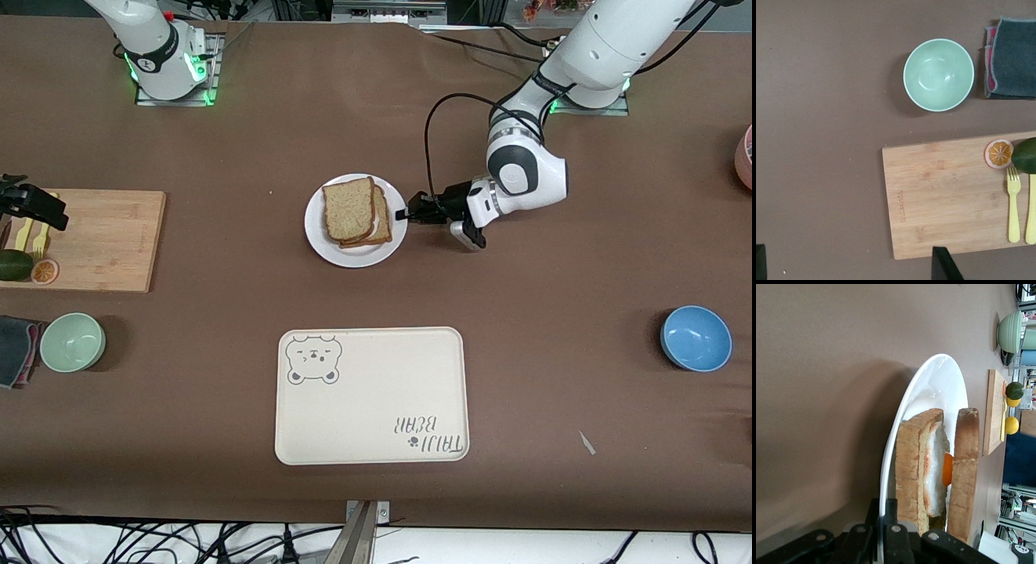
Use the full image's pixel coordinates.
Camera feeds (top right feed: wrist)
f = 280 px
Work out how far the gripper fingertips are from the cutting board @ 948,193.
43 cm
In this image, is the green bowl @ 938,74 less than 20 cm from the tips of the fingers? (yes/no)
no
